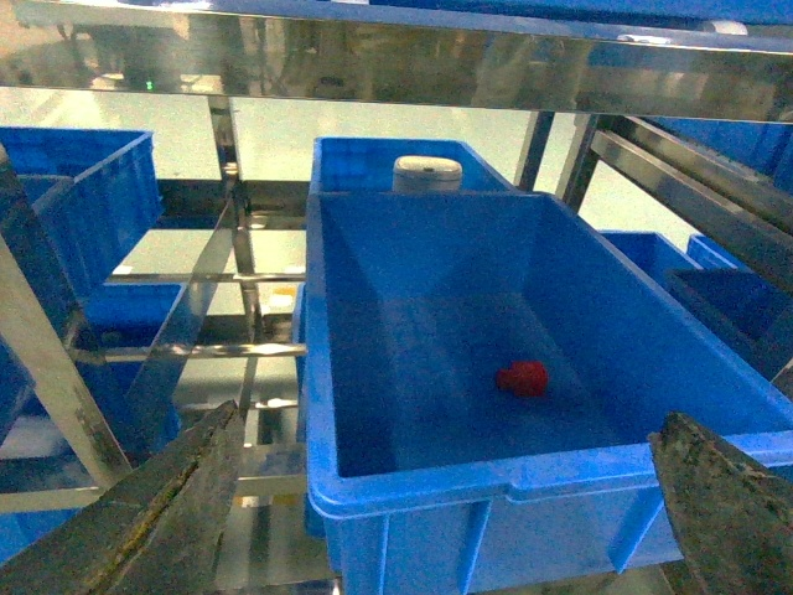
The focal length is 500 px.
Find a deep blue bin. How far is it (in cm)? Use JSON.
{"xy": [421, 490], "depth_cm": 28.1}
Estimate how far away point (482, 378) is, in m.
0.63
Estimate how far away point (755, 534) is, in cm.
7.4
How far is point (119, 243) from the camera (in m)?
0.84
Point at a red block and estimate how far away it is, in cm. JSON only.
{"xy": [522, 378], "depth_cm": 59.2}
